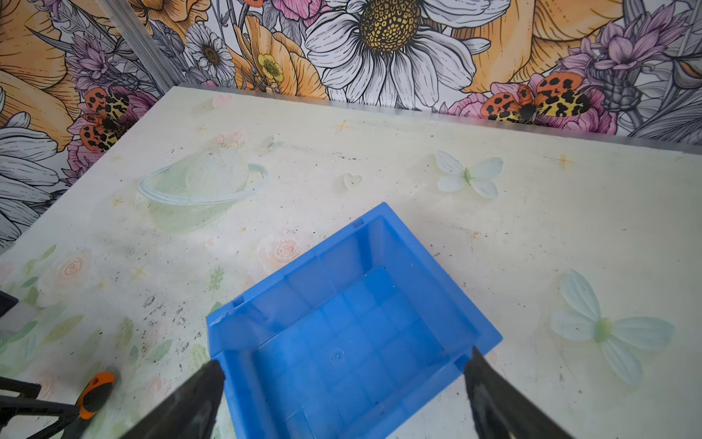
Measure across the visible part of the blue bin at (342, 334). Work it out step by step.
Physical size ≈ 22.2 cm
Opposite edges: (232, 419), (449, 277)
Apparent size = √((449 − 232)² + (419 − 277)²) = 259 px
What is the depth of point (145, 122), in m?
0.606
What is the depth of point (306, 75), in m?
0.547
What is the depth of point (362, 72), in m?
0.492
